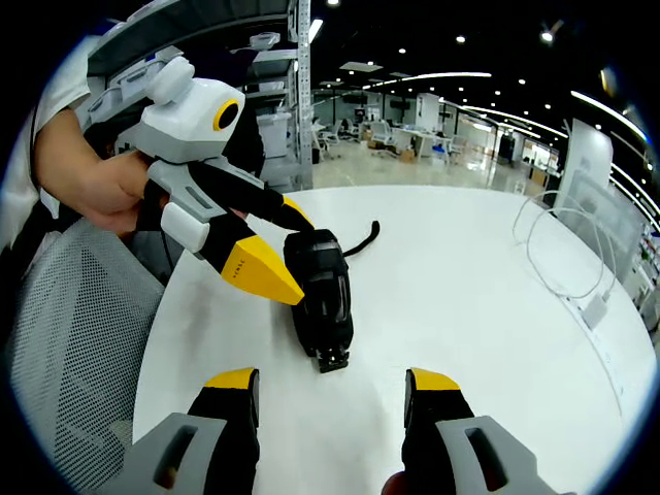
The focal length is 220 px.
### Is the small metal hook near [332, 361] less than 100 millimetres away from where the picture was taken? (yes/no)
No

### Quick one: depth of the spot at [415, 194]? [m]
0.479 metres

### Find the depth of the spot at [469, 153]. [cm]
400.1 centimetres

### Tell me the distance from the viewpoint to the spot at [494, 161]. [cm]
400.7 centimetres

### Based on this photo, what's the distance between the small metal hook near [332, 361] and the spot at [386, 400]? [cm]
5.4 centimetres

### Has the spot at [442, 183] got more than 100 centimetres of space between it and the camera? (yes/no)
Yes

